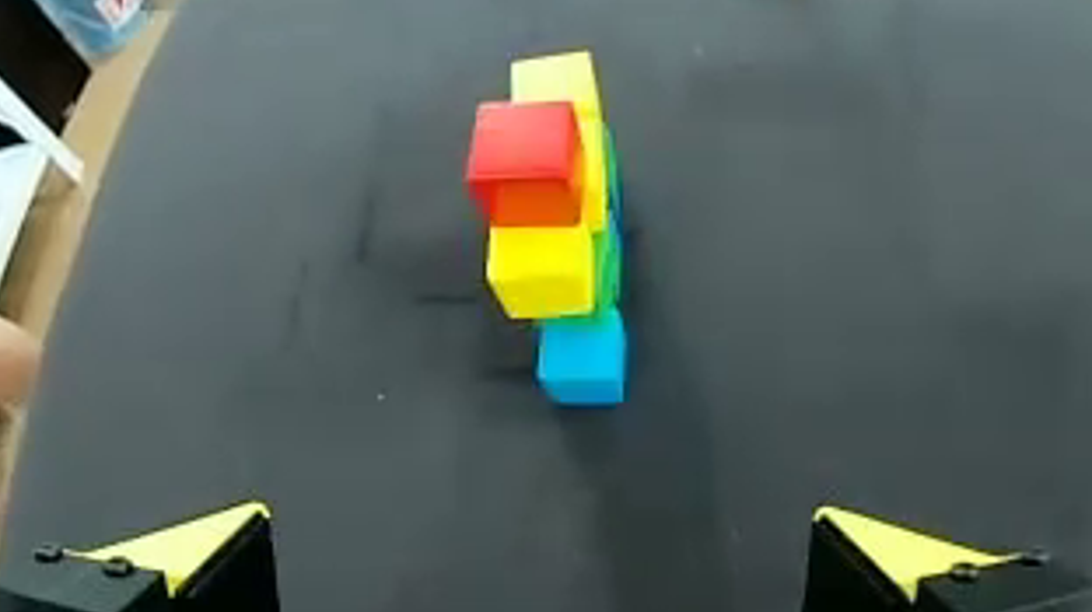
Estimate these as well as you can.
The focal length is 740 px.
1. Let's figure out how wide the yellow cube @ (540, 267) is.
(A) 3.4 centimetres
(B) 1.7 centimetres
A
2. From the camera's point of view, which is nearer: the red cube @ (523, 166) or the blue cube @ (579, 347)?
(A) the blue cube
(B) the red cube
B
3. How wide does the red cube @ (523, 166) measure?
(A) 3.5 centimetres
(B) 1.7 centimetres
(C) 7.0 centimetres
A
